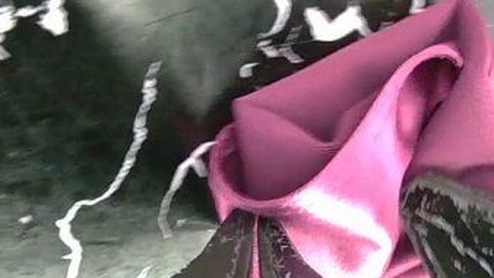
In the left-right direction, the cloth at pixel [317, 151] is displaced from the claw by 1.5 centimeters to the right.
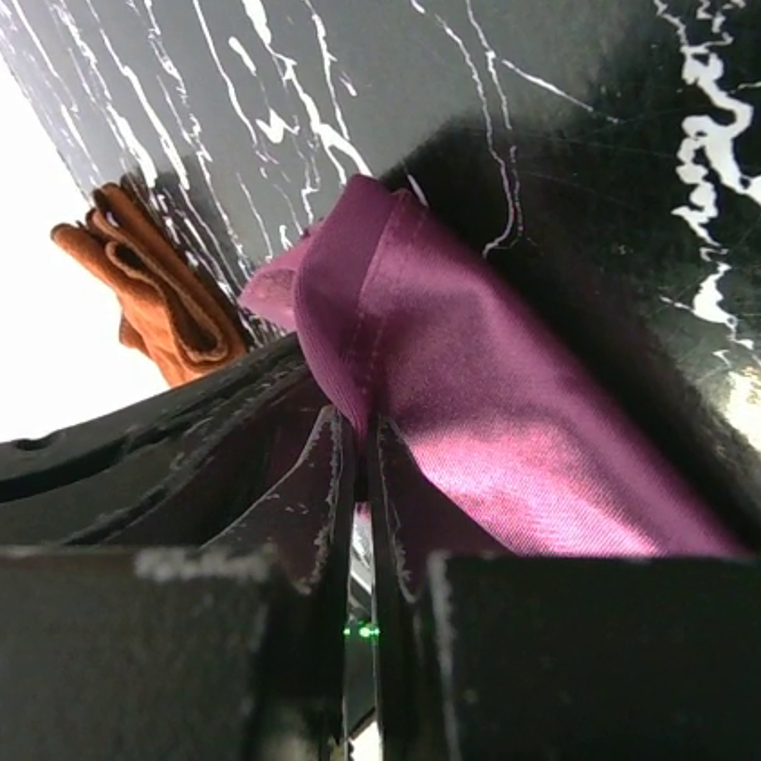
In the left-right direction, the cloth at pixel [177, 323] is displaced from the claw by 9.6 centimeters to the left.
